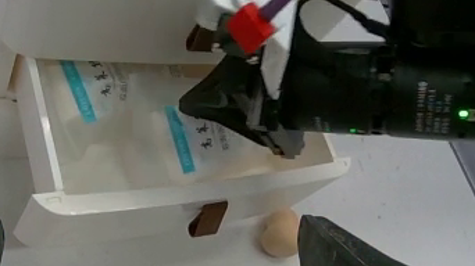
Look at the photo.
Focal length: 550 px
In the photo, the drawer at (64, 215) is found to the left of the gripper.
